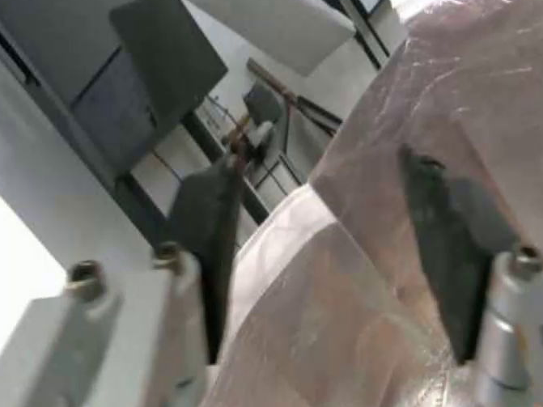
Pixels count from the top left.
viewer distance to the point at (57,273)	29.1 inches.
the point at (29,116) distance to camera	32.7 inches.
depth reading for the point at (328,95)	114.6 inches.
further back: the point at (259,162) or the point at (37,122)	The point at (259,162).
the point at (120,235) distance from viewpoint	34.7 inches.
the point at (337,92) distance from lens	114.1 inches.
